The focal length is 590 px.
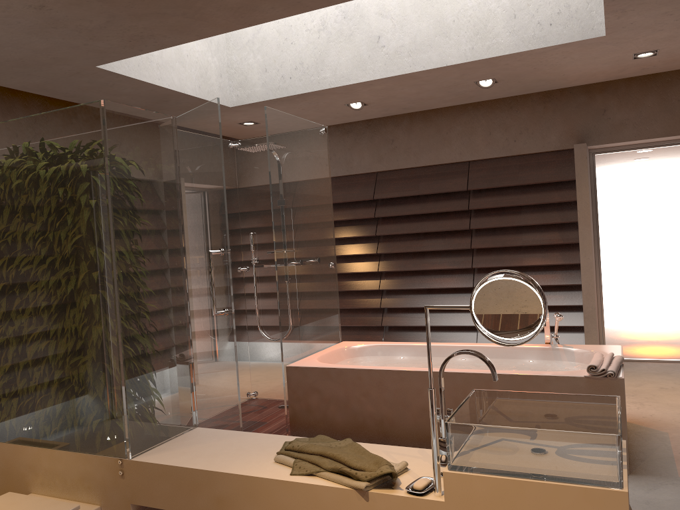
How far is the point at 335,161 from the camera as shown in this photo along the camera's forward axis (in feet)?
20.9

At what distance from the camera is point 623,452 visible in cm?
155

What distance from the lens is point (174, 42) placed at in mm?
3406

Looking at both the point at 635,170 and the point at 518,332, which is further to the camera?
the point at 635,170

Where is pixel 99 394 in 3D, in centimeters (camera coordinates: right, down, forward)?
(-82, 48, 201)

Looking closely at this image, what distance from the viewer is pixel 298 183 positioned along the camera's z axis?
13.7 ft

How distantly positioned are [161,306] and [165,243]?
231 mm

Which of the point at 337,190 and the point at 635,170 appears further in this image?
the point at 337,190

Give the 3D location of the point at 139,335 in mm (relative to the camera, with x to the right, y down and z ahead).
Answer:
(-691, 278, 2025)

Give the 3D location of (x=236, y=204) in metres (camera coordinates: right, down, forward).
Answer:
(-0.88, -0.42, 4.99)

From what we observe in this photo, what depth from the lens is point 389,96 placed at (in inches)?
198

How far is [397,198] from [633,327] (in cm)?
256

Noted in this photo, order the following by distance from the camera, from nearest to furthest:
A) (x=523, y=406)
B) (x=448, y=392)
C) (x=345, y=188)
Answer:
(x=523, y=406), (x=448, y=392), (x=345, y=188)

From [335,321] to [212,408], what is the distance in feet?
3.94

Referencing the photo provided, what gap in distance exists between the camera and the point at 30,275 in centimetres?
213

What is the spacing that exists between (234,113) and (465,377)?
3207mm

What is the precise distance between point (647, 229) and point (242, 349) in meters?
3.80

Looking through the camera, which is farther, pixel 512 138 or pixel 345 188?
pixel 345 188

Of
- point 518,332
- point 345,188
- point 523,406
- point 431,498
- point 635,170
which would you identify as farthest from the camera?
point 345,188

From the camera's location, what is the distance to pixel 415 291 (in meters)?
6.07

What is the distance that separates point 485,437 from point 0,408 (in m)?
1.83

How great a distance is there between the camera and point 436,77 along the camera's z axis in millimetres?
4518

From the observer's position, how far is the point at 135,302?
2019 millimetres
